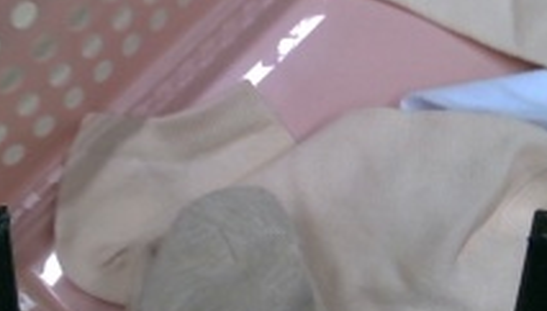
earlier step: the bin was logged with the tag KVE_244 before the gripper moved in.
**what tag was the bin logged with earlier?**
the bin was logged with the tag KVE_244.

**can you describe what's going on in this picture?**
a few pieces of soft fabric in beige and tan, which look like socks, are lying in a shiny pink plastic container with round holes in its side. a bit of pale blue fabric pokes in from the right. dark gripper tips show at the left and right edges, and the image is a little blurry.

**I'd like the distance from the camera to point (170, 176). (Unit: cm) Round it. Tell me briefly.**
Somewhere near 20 cm.

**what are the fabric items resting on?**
they're resting on the shiny pink bottom of a plastic basket.

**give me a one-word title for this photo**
laundry

